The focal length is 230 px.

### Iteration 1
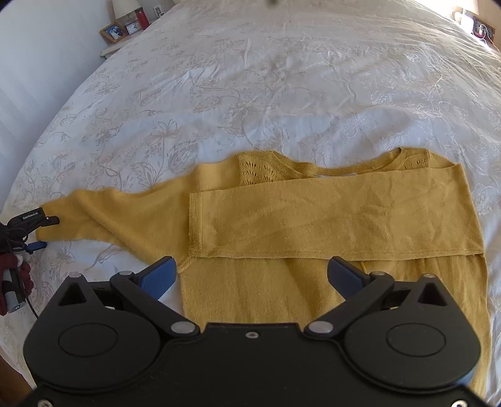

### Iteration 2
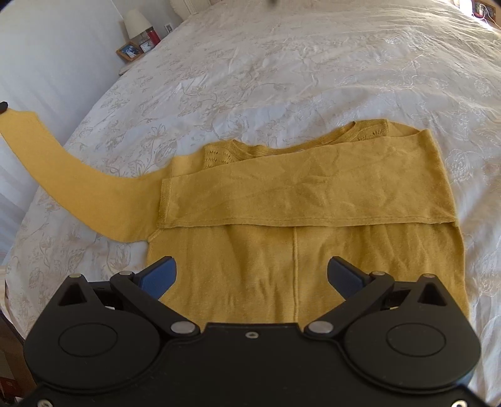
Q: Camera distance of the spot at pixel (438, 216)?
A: 0.204 m
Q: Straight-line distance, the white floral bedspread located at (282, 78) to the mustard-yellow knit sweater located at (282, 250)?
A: 0.368 m
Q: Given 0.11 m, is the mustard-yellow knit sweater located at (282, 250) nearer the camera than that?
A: Nope
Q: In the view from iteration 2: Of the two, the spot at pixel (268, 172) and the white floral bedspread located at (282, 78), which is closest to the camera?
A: The spot at pixel (268, 172)
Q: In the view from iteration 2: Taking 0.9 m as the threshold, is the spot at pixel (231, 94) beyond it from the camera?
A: Nope
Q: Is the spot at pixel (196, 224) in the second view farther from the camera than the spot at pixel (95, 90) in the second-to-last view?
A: Nope
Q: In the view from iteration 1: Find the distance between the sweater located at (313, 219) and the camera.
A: 0.272 m
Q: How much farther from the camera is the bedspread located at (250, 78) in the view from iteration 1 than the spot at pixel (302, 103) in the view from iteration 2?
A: 0.075 m
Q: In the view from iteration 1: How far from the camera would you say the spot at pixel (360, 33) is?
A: 0.530 m
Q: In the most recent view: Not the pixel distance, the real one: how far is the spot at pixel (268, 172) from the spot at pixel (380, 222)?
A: 0.160 m
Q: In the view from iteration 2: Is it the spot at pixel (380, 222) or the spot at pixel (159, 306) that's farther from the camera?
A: The spot at pixel (380, 222)
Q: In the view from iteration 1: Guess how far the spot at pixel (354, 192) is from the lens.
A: 0.280 m
